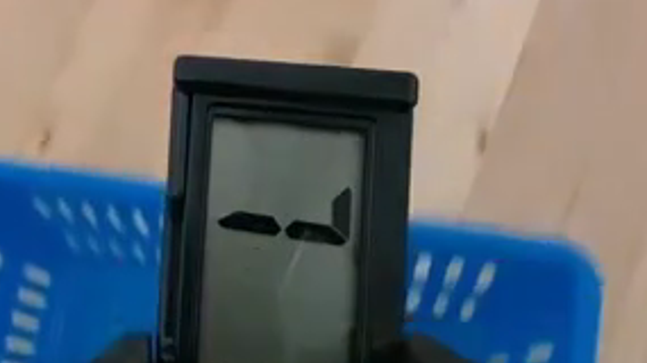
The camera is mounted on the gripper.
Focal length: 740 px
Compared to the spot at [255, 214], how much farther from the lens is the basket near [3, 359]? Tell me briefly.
Roughly 9.7 centimetres farther from the camera.
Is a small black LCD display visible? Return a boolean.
true
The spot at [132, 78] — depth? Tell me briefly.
Around 25.4 centimetres.
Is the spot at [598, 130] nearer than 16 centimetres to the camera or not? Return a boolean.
false
